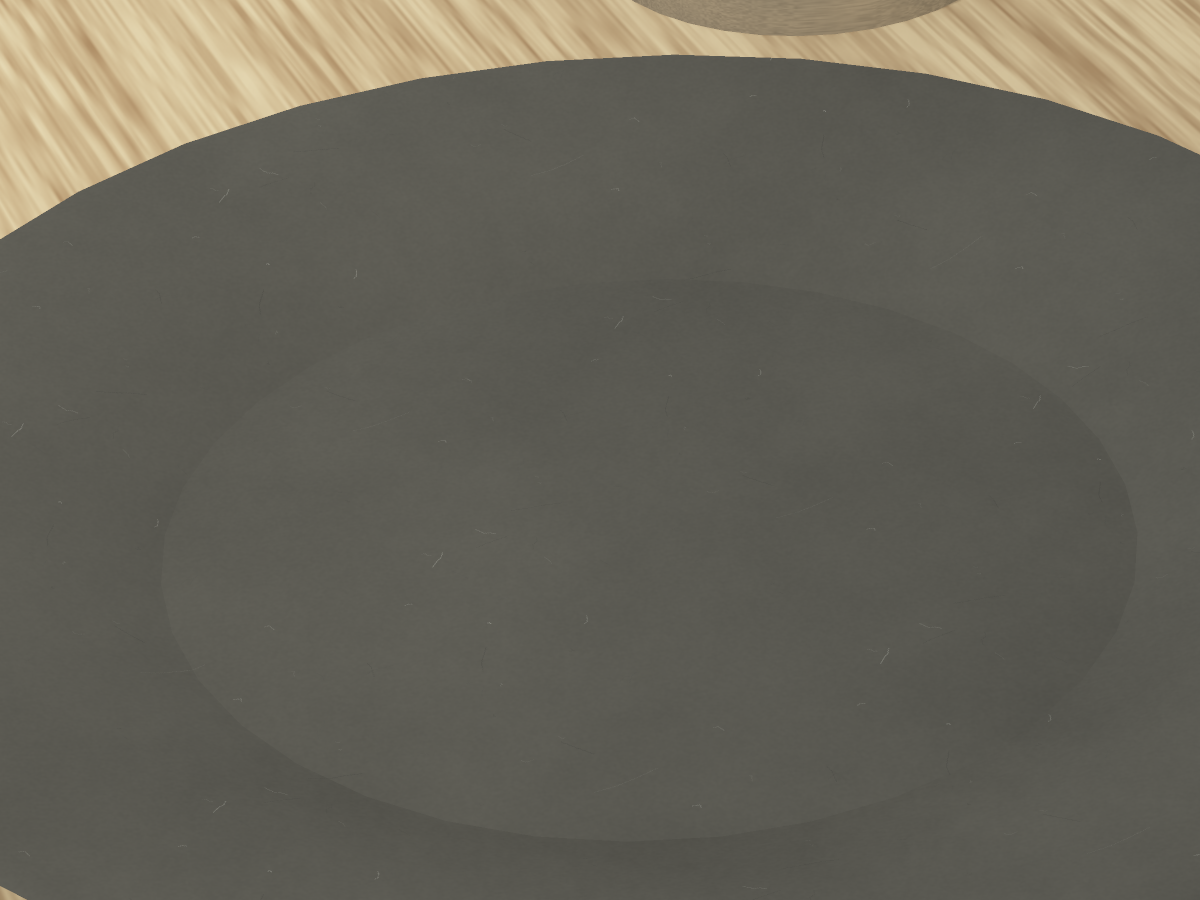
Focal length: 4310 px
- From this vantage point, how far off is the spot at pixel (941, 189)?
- The spot at pixel (941, 189) appears at a camera distance of 70.4 centimeters.
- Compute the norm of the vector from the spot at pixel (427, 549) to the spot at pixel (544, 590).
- The distance separating the spot at pixel (427, 549) and the spot at pixel (544, 590) is roughly 2.1 centimeters.
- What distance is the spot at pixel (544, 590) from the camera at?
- The spot at pixel (544, 590) has a depth from the camera of 62.8 centimeters.
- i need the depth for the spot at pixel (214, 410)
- The estimated depth of the spot at pixel (214, 410) from the camera is 66.9 centimeters.
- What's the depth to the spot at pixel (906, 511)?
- Along the camera's viewing axis, the spot at pixel (906, 511) is 64.1 centimeters out.
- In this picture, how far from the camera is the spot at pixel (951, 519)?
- The spot at pixel (951, 519) is at a depth of 63.9 centimeters.
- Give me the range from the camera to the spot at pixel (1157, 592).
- The z-distance from the camera to the spot at pixel (1157, 592) is 61.9 centimeters.
